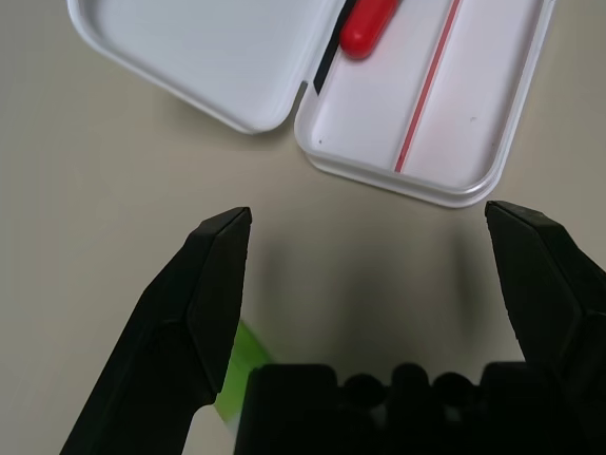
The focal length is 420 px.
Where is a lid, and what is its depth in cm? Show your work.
Position in the image: (228, 26)
Edge pixels: (88, 40), (328, 40)
Span in the image = 328 - 88 = 240 px
Actual span ~ 9.3 cm
Depth = focal length * actual span / span in the image = 420 * 9.3 / 240 = 16.3 cm
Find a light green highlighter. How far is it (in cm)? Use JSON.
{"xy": [249, 355], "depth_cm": 15.8}
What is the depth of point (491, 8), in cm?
18.2
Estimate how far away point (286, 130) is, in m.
0.184
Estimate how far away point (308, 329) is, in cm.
16.3
